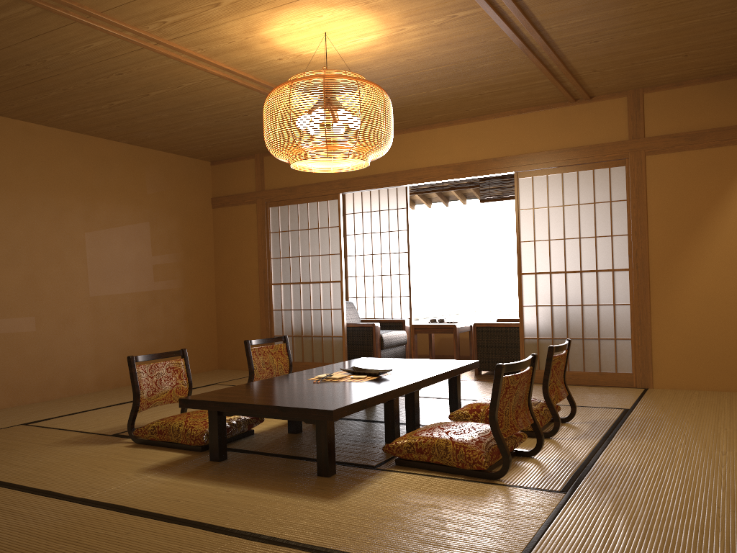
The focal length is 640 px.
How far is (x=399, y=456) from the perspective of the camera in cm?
325

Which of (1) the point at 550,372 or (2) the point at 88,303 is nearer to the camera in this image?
(1) the point at 550,372

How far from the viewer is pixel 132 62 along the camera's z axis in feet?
14.2

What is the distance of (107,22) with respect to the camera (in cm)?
363

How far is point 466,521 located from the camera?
2474 millimetres

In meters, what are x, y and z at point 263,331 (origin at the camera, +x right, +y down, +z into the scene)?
(-1.20, 0.49, 7.32)

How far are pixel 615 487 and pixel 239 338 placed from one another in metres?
5.38

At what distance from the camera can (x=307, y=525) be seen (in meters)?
2.49

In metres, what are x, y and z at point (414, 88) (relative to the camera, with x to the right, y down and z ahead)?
(0.36, -1.60, 5.10)

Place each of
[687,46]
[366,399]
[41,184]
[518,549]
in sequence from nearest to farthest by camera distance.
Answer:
[518,549], [366,399], [687,46], [41,184]

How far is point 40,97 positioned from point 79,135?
1.15 metres

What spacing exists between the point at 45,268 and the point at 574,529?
16.9 ft

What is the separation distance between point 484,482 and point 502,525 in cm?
54

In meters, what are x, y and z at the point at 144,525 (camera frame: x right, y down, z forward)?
(-0.90, 0.95, 2.56)

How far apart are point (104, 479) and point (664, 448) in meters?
2.93

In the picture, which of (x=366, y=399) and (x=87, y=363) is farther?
(x=87, y=363)

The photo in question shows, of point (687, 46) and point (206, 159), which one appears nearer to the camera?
point (687, 46)

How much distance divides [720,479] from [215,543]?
2.21 metres

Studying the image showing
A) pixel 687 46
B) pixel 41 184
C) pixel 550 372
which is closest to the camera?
pixel 550 372

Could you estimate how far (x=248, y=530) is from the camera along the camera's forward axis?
2466 mm

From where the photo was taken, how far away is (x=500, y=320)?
708cm

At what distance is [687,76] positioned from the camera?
5.04 m

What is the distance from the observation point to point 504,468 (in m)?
2.95
